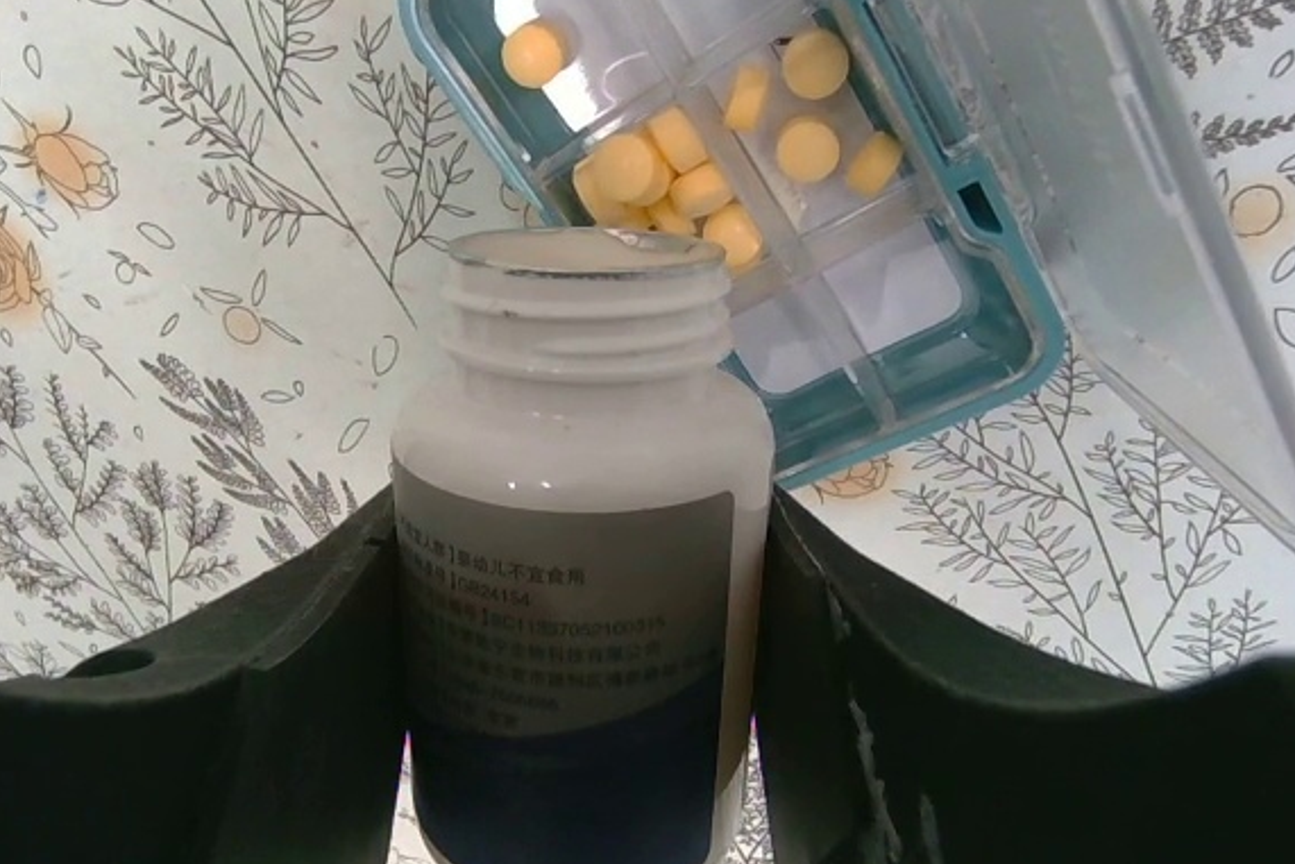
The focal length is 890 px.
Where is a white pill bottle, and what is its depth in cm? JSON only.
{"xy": [581, 472], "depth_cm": 9.7}
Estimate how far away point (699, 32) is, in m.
0.147
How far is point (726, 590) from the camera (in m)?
0.108
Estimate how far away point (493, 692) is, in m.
0.106
